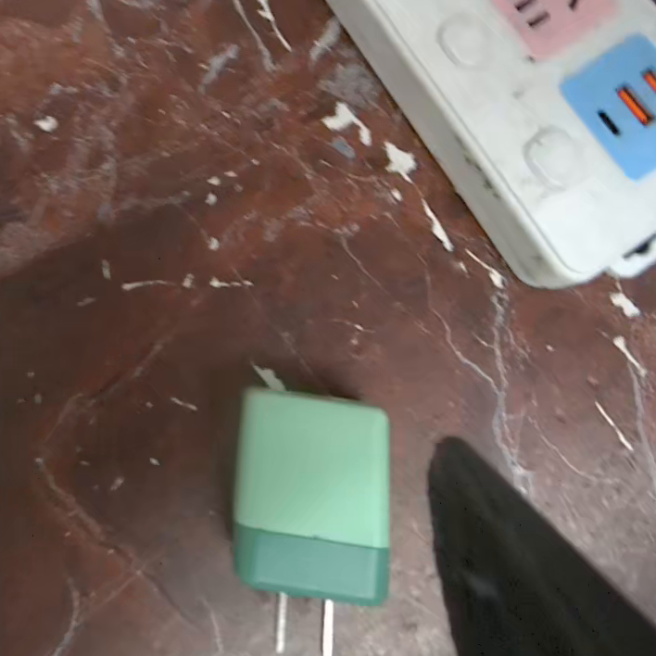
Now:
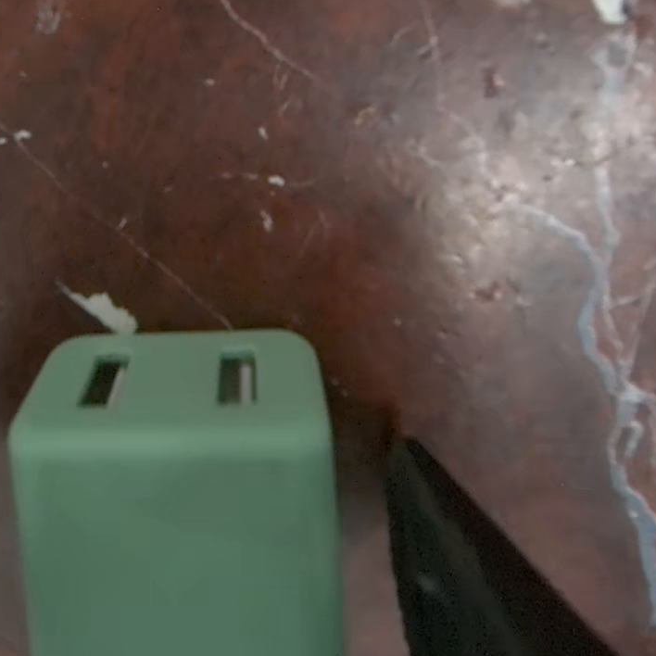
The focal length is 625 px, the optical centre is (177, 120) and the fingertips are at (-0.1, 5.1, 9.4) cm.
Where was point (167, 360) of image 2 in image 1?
[317, 413]
